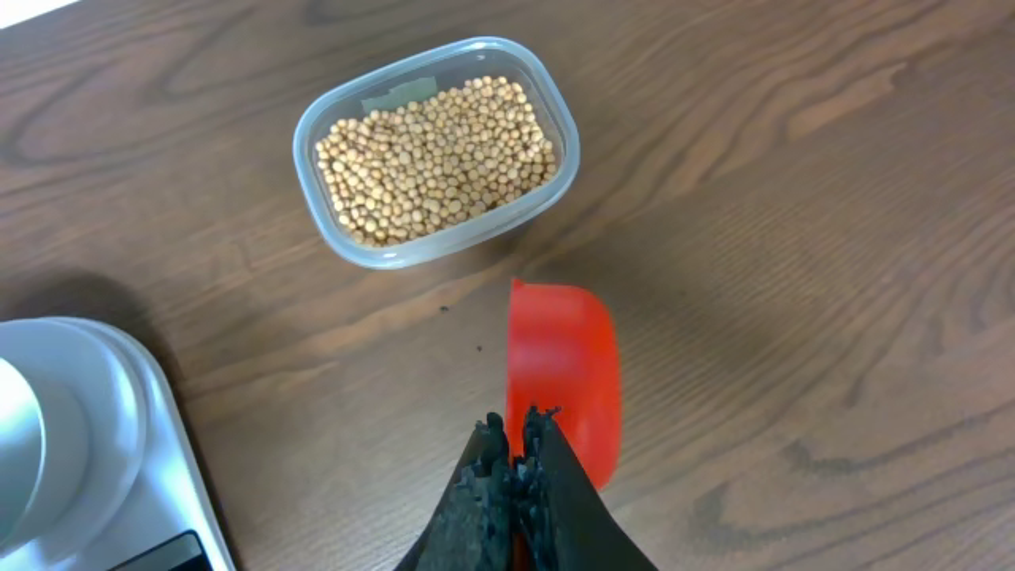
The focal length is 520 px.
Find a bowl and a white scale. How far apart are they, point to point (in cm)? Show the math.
Bowl: at (481, 56), depth ≈ 31.9 cm
White scale: at (135, 525), depth ≈ 29.3 cm
Difference across the image ≈ 34.3 cm
Depth difference = 31.9 - 29.3 = 2.6 cm
Total distance = √(difference across the image² + depth difference²) = √(34.3² + 2.6²) = 34.4 cm
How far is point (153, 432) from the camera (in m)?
0.302
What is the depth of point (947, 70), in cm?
40.9
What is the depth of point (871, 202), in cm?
37.8
